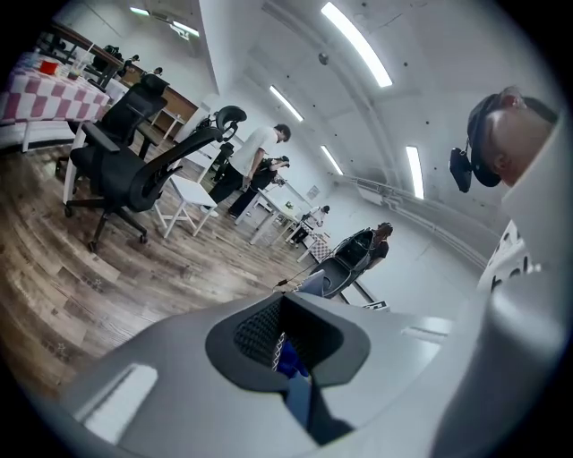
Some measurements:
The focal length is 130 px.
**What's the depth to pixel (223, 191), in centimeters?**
180.5 cm

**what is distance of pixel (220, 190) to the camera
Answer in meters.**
1.793 m

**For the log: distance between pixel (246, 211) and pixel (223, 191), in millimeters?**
574 mm

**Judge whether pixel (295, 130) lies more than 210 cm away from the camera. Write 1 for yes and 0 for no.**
1

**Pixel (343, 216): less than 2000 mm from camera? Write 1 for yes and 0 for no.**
0

